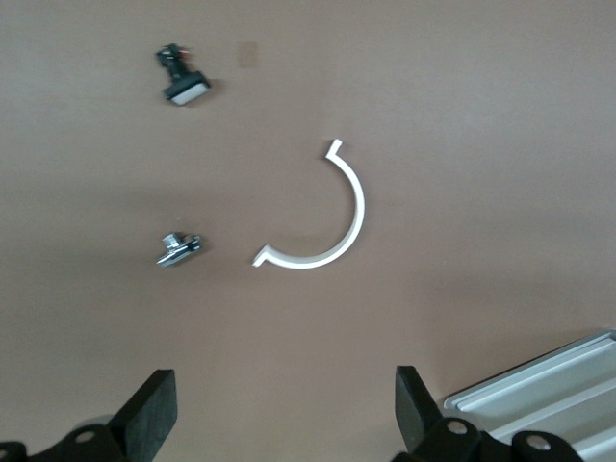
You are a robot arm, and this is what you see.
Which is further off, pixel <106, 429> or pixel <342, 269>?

Pixel <342, 269>.

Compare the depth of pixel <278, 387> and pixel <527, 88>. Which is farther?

Pixel <278, 387>.

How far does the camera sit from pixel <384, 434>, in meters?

0.589 m.

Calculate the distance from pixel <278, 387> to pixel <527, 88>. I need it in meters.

0.536 m.

